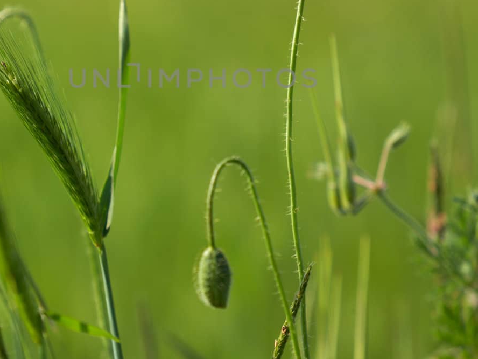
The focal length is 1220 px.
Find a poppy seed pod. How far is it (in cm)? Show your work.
Location: (213, 278)
Opposite edges: (212, 246), (215, 308)
Apparent size = √((215 - 212)² + (308 - 246)²) = 62 px
Physical size ≈ 1.9 cm
Depth = focal length × physical size / apparent size = 1220 × 1.9 / 62 = 37.4 cm
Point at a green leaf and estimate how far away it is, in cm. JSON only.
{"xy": [120, 118], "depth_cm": 35.1}
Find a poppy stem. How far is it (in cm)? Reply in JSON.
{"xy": [292, 177], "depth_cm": 33.6}
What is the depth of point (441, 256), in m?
0.457
